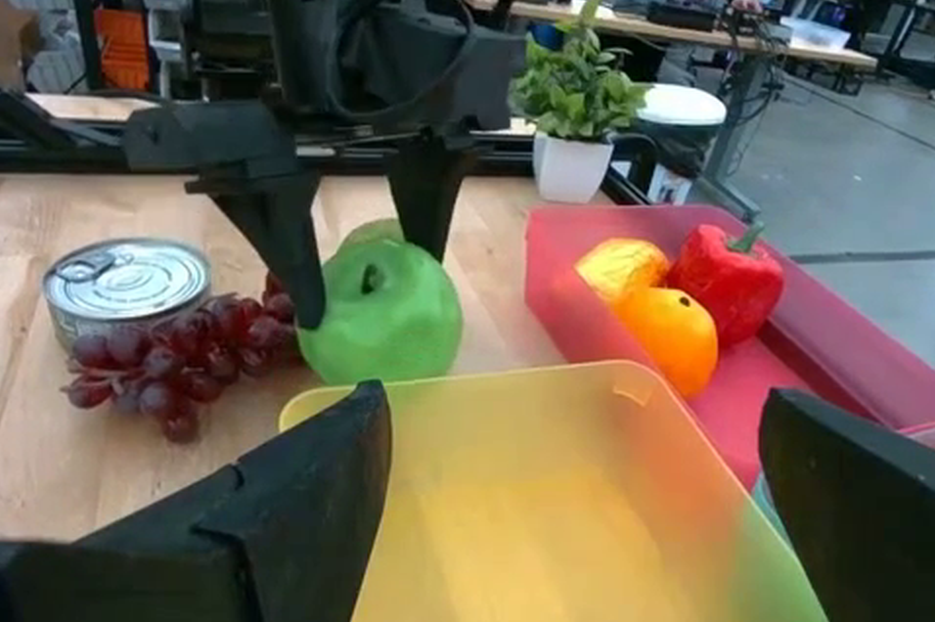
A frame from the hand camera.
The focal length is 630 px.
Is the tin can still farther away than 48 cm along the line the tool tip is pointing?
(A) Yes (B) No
B
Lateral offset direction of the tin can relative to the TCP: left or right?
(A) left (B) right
A
